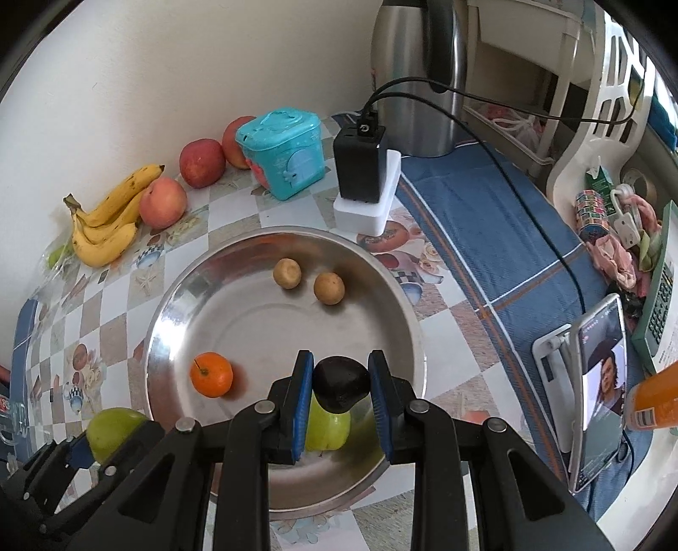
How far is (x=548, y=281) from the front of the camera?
205 millimetres

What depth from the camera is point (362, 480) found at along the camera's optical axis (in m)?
0.129

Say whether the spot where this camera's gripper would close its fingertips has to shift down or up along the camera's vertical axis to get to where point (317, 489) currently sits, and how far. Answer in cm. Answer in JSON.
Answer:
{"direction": "down", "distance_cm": 9.8}

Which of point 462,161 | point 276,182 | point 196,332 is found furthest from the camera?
point 462,161

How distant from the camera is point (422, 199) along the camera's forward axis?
26.9cm

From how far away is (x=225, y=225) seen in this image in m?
0.283

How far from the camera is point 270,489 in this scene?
146 mm

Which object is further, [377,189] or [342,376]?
[377,189]

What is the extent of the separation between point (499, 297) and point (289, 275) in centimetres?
19.0

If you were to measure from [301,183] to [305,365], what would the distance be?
9.14 inches

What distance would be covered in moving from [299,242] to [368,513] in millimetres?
230

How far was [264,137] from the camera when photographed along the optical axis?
0.218m

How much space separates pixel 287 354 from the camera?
0.677 ft

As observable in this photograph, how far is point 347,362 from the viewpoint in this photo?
0.390ft

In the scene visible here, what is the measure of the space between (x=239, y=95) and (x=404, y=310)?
402mm

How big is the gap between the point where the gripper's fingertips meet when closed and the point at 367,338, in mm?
76

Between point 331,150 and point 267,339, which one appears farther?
point 331,150

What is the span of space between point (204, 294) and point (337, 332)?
0.438ft

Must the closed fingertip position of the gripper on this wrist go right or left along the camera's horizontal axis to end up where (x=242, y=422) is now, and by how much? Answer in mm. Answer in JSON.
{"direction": "left", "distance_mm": 32}

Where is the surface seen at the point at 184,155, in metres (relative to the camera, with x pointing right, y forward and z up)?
(-0.221, 0.291, 0.196)

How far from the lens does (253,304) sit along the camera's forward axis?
23.1 centimetres

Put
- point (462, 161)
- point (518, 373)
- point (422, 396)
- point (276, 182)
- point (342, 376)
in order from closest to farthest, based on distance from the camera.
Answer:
1. point (342, 376)
2. point (422, 396)
3. point (518, 373)
4. point (276, 182)
5. point (462, 161)

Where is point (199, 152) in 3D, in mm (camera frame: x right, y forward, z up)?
(-195, 291, 195)

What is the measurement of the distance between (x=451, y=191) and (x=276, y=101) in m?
0.311

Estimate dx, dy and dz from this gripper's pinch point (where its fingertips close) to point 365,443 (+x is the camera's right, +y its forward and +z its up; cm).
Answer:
(1.8, 2.9, -6.9)

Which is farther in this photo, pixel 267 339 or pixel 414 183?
pixel 414 183

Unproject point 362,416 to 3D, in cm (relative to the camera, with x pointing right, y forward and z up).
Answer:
(1.8, 17.5, -9.1)
